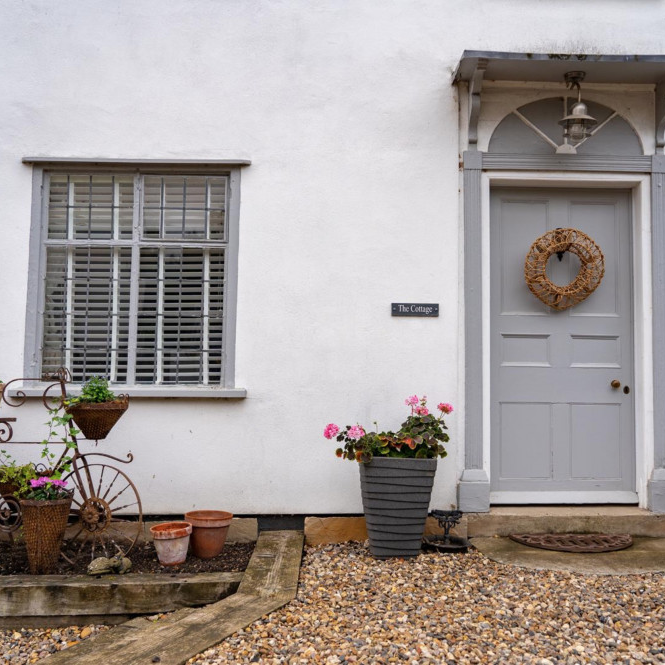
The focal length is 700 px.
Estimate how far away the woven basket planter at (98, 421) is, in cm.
399.0
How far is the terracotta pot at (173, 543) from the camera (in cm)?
405.1
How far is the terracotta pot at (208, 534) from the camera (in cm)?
428.1
